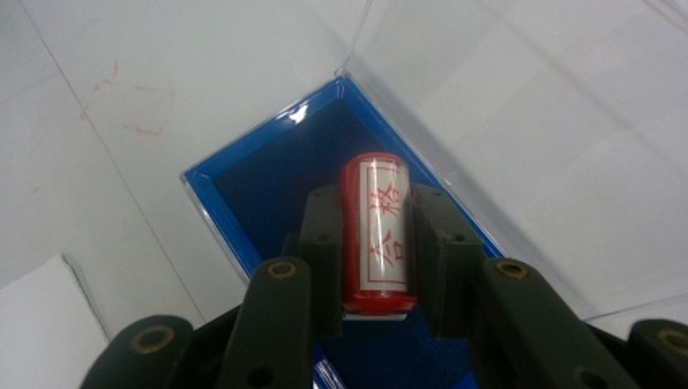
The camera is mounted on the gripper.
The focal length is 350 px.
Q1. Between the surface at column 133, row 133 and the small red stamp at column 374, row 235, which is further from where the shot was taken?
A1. The surface at column 133, row 133 is deeper.

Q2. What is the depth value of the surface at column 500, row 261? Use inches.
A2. That's 2.8 in.

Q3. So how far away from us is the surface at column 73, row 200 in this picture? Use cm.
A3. Estimated at 15.9 cm.

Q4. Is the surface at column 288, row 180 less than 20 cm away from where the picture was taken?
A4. Yes

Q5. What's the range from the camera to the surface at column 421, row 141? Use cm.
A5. About 16.6 cm from the camera.

